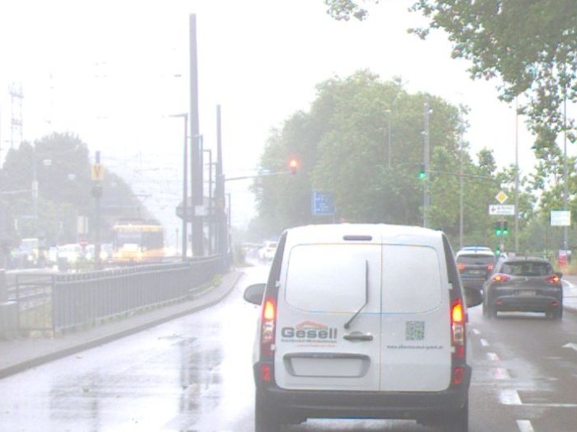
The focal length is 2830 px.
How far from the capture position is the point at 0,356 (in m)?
34.8

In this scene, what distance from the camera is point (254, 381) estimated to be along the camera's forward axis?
21849 millimetres

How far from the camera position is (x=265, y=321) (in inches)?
861

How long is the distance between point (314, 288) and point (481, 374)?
4.78ft

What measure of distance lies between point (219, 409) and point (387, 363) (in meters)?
1.35

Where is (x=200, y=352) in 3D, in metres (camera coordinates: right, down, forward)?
(-0.68, 1.04, 21.79)

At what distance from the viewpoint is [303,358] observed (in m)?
21.8

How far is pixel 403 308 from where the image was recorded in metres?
21.8

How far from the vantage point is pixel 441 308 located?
2182 cm

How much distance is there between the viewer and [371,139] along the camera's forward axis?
21.9 m

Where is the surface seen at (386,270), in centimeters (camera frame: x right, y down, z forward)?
(76, 42, 2185)

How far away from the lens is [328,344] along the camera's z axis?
71.7 feet

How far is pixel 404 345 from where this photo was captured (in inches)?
859

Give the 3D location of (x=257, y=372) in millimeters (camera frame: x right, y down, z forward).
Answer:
(-240, 1204, 21868)
